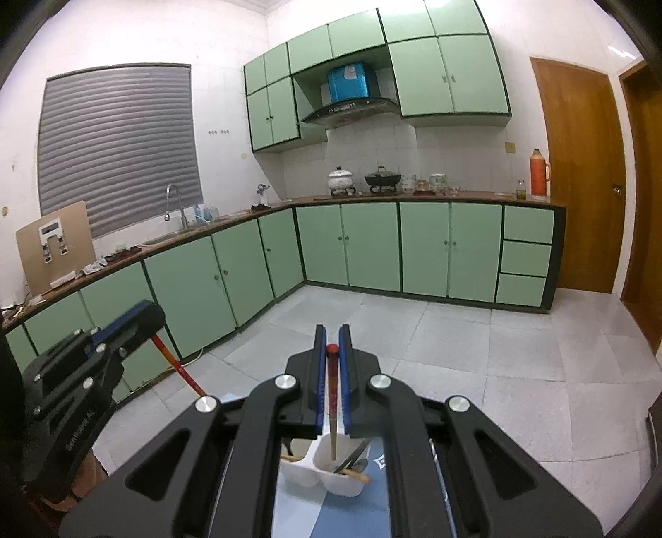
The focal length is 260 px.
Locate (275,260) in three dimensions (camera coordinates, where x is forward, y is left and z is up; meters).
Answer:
(2.058, 0.466, 0.083)

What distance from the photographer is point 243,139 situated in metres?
2.216

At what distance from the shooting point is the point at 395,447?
56 mm

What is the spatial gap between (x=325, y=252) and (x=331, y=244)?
4.31 inches

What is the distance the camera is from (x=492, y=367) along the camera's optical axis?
1085 millimetres

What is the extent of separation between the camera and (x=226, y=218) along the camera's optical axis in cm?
190.1

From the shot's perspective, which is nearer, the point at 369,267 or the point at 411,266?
the point at 411,266

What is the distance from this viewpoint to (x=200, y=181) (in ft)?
6.267

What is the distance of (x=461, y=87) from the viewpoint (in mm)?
1186

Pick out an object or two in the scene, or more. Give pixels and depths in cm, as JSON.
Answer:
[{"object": "white two-compartment utensil holder", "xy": [326, 476], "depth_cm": 25.5}]

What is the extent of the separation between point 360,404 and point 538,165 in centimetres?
187.0

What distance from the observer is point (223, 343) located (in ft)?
5.366

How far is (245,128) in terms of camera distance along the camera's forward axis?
2211 mm

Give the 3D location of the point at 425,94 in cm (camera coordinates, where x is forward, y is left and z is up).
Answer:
(134.2, -63.3, 119.7)

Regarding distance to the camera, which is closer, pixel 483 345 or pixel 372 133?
pixel 483 345

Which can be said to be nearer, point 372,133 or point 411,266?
point 411,266

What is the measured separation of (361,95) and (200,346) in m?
2.253

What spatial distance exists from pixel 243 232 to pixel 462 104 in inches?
69.94
